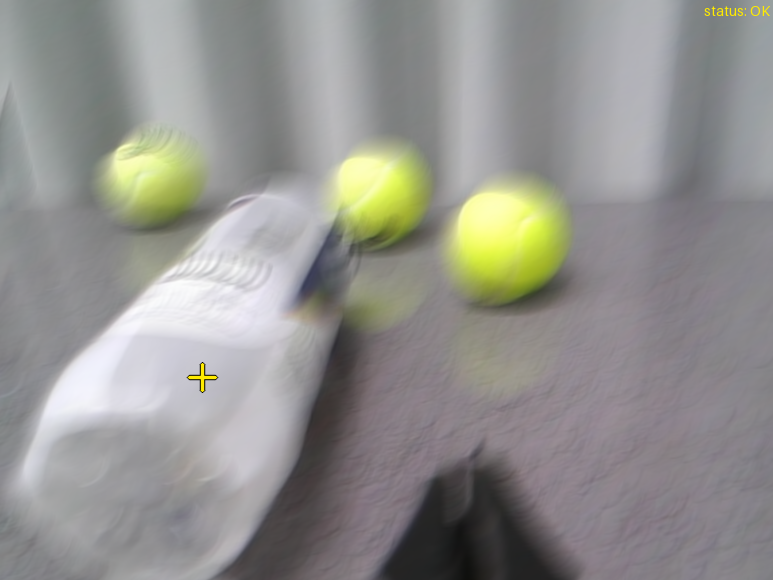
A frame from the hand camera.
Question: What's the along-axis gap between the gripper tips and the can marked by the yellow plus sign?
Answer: 0.092 meters

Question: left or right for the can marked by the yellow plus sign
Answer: Left

